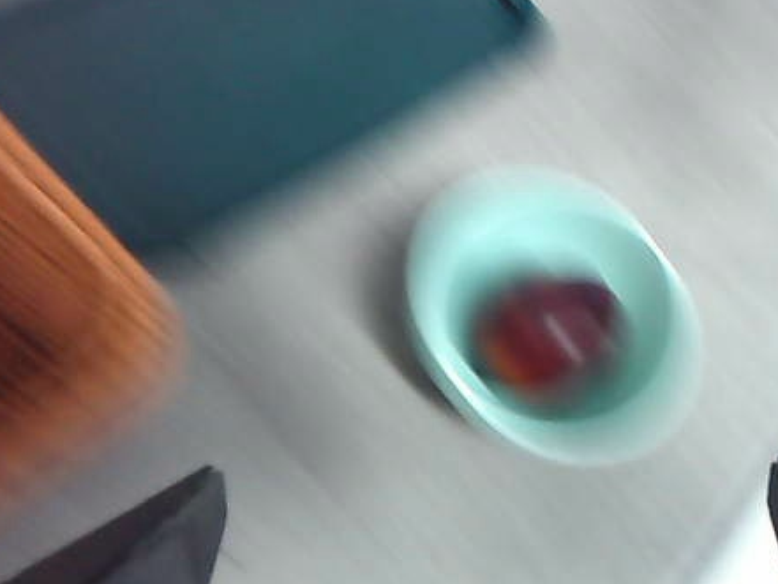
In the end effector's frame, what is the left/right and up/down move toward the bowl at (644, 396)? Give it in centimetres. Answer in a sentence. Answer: To center the bowl at (644, 396) on the tool axis, the gripper moves 6.1 centimetres right and 9.3 centimetres down.
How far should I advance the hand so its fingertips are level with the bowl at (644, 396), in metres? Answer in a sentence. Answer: The approach depth from the fingertips to the bowl at (644, 396) is about 0.203 metres.
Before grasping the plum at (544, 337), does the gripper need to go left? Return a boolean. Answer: False
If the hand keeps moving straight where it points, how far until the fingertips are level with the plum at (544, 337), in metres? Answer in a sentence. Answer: The approach depth from the fingertips to the plum at (544, 337) is about 0.198 metres.
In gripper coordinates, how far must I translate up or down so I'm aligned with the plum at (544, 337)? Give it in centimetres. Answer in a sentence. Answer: In gripper coordinates, the vertical correction needed to align with the plum at (544, 337) is 6.3 centimetres down.
